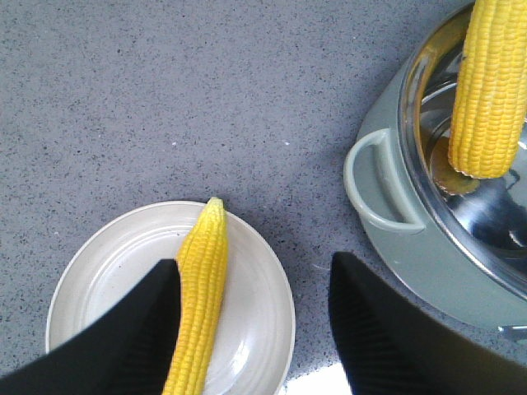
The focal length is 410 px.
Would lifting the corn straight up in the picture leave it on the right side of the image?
yes
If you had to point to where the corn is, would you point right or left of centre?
right
